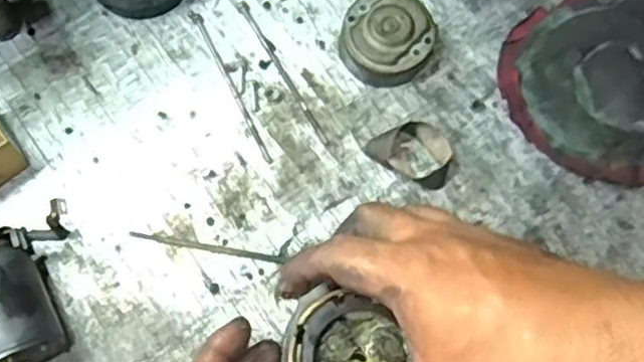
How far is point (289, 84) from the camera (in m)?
0.601
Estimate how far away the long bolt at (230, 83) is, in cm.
60.0
